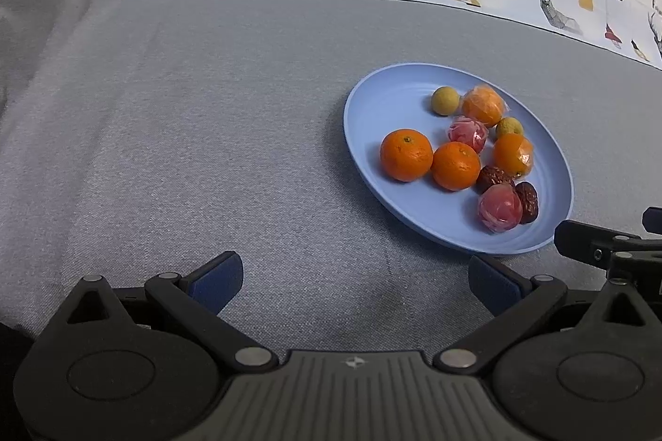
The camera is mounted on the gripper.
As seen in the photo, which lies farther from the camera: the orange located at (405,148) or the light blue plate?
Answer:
light blue plate
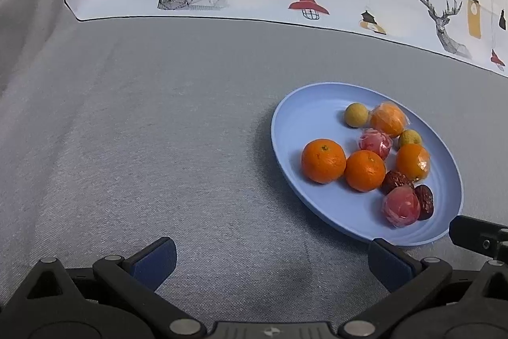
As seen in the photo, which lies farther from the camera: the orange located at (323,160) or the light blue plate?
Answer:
light blue plate
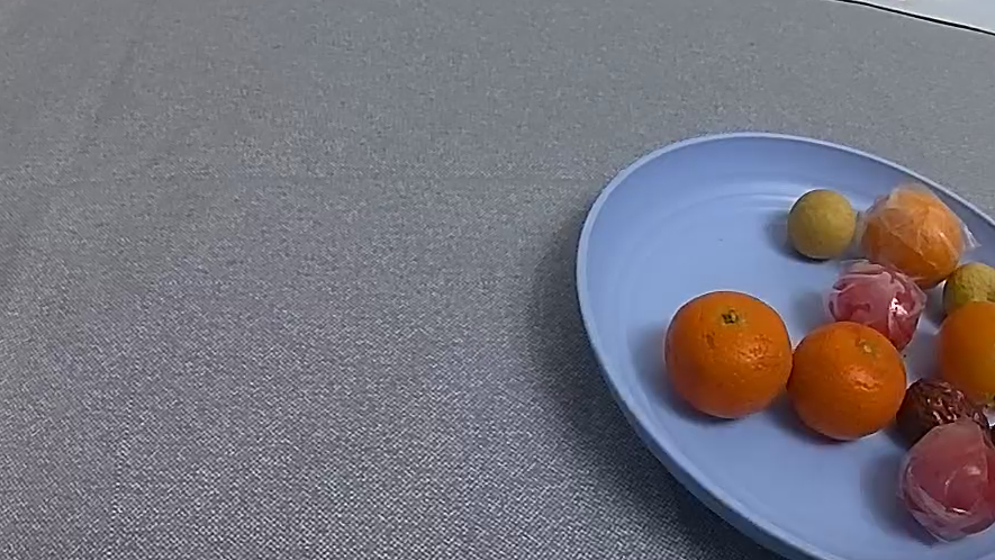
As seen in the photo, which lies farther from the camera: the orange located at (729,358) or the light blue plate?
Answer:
light blue plate
